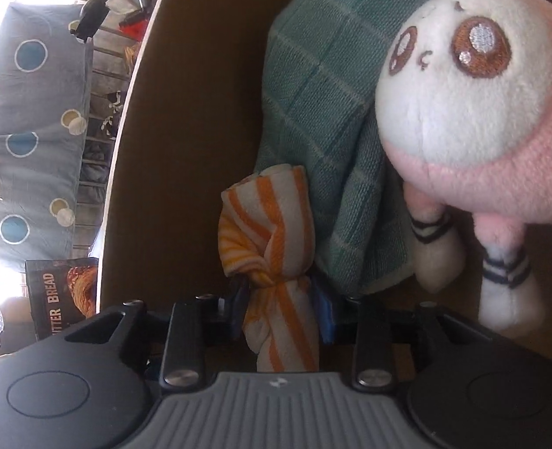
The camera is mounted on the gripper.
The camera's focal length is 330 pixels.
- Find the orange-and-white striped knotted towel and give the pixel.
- <274, 245>
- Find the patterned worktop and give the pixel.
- no patterned worktop in this image
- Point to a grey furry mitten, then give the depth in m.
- can't see any grey furry mitten
